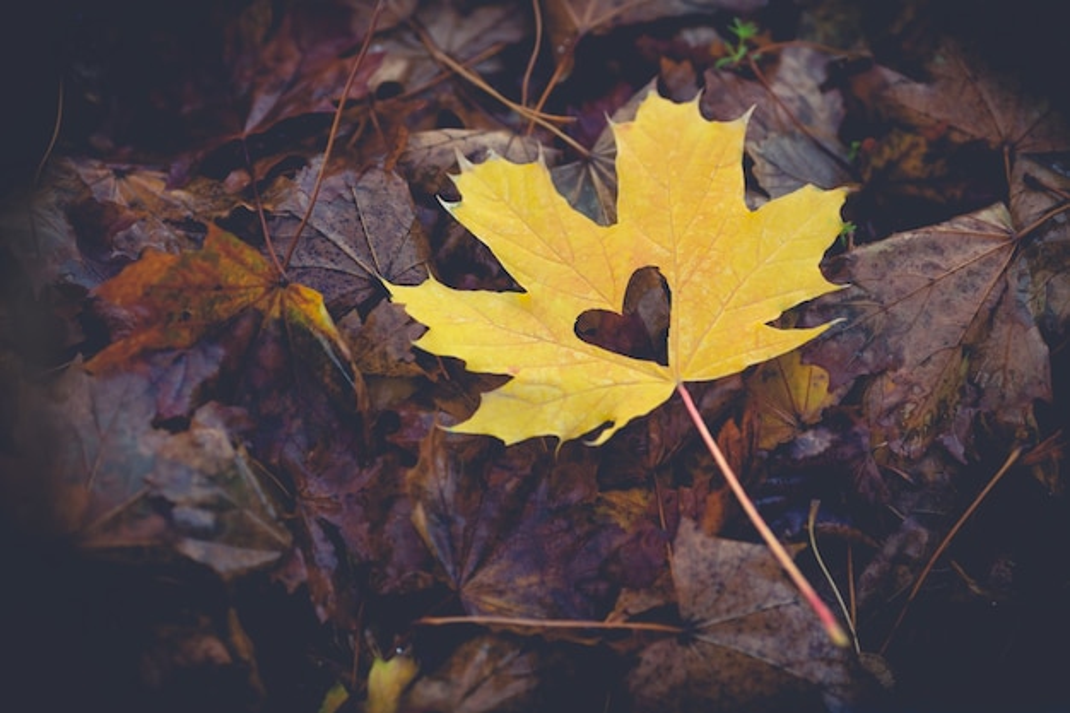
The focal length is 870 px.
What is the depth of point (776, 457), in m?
0.25
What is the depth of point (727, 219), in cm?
24.1
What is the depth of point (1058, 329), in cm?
26.0
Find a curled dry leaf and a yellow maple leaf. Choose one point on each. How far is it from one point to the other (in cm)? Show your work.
Curled dry leaf: at (937, 332), depth: about 25.7 cm
Yellow maple leaf: at (600, 267), depth: about 24.2 cm
Difference in the image plane: about 10.3 cm
Depth difference = 25.7 - 24.2 = 1.5 cm
Total distance = sqrt(difference in the image plane^2 + depth difference^2) = sqrt(10.3^2 + 1.5^2) = 10.4 cm
